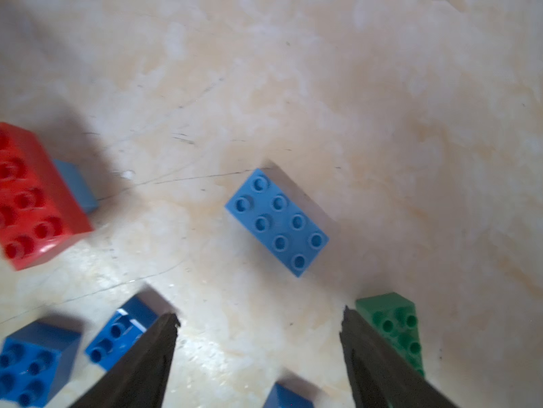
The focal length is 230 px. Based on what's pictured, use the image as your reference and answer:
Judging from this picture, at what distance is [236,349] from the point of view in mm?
158

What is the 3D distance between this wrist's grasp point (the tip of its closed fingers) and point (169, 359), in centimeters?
3.6

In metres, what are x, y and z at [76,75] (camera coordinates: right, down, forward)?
(-0.134, -0.082, 0.146)

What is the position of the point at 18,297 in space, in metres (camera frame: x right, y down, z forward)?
(-0.165, 0.057, 0.138)

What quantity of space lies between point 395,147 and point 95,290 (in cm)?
23.3

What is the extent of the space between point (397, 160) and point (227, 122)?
13.0 centimetres

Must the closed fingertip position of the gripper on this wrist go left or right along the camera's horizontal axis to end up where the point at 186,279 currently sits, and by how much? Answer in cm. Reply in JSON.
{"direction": "left", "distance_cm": 5.3}

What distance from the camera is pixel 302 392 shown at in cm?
16.4

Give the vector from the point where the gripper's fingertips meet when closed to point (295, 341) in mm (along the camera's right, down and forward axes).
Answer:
(23, 41, 69)

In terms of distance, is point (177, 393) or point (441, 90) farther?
point (441, 90)

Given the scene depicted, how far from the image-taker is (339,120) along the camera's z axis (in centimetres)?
17.3

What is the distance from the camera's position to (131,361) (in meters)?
0.066

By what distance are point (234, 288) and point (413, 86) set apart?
196 millimetres

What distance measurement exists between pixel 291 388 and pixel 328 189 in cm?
13.4

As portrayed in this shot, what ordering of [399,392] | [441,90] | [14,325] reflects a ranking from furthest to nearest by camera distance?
[441,90] > [14,325] > [399,392]

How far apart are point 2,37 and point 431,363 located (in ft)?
1.213

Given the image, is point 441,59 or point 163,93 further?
point 441,59

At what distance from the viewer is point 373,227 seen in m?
0.175

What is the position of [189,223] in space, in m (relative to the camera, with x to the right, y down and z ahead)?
(-0.057, 0.013, 0.155)

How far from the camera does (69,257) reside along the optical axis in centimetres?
14.3

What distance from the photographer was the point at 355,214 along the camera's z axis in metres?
0.173

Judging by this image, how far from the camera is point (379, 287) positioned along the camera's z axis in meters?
0.175

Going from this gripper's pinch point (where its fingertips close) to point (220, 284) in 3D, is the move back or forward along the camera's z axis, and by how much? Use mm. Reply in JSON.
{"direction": "forward", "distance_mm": 62}

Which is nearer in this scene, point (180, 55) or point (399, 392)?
point (399, 392)

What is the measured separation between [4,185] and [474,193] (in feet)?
0.990

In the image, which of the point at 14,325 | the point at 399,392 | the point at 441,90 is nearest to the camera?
the point at 399,392

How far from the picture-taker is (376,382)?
3.00 inches
